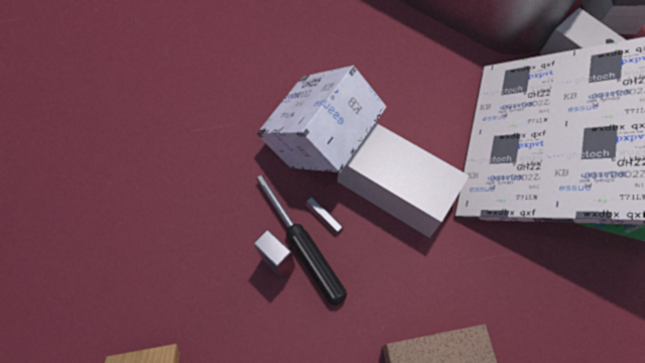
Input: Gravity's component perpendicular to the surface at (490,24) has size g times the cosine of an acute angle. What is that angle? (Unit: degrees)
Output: 90
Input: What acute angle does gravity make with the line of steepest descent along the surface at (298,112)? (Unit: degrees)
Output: 42
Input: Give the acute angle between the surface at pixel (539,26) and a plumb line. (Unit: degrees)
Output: 0
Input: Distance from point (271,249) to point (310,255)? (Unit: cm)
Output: 5
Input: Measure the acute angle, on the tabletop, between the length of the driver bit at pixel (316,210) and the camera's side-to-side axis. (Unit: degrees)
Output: 46
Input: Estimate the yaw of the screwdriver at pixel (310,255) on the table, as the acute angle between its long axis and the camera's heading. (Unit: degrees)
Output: 32
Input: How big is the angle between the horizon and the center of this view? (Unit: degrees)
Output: 68
